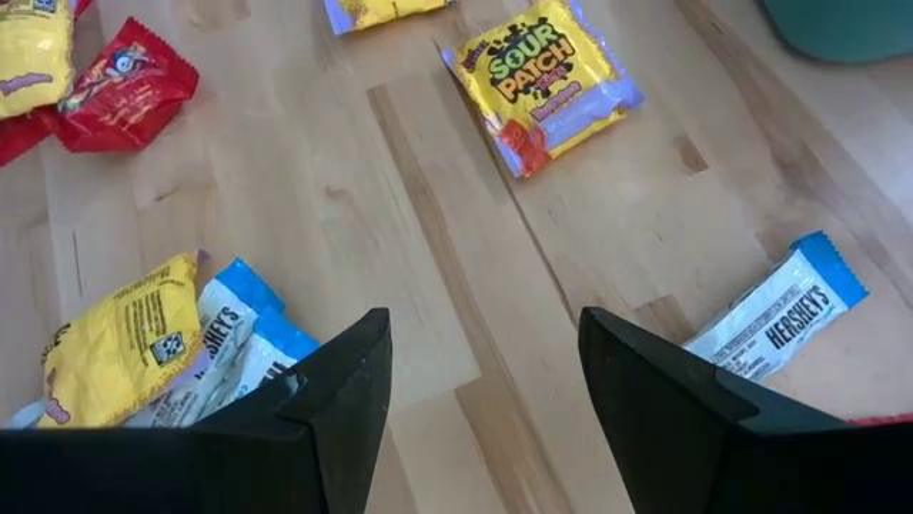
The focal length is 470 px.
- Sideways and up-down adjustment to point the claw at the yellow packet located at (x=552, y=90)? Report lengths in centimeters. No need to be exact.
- 3 cm right and 5 cm up
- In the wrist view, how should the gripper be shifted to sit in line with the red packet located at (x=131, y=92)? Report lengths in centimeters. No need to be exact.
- 18 cm left and 5 cm up
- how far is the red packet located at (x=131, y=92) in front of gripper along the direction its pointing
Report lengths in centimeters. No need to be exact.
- roughly 16 cm
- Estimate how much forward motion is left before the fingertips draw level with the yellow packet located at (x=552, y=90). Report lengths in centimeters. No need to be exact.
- roughly 13 cm
